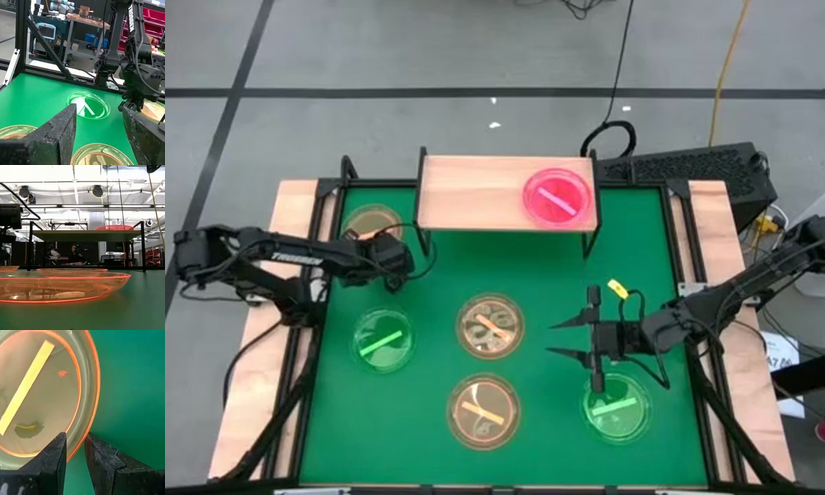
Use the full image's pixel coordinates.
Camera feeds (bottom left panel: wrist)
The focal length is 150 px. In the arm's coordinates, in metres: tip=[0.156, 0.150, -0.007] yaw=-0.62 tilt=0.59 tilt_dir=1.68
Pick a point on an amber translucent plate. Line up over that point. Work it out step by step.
Amber translucent plate: at (28, 398)
Spot straight below the gripper: (79, 439)
Error right in the picture ≈ -0.048 m
Error up in the picture ≈ 0.035 m
Picture right, in the arm's axes = (cos(yaw), sin(yaw)) = (cos(-0.62), sin(-0.62)) = (0.814, -0.581)
Picture up, in the arm's axes = (-sin(yaw), cos(yaw)) = (0.581, 0.814)
Move = error right * picture right + error up * picture up = -0.048 * (0.814, -0.581) + 0.035 * (0.581, 0.814) = (-0.019, 0.056) m
Goal = tip + move = (0.156, 0.150) + (-0.019, 0.056) = (0.137, 0.206) m
Length of the move = sqrt((-0.019)^2 + 0.056^2) = 0.059 m
Lined up before moving (within 0.02 m)? 0.059 >= 0.02, so no
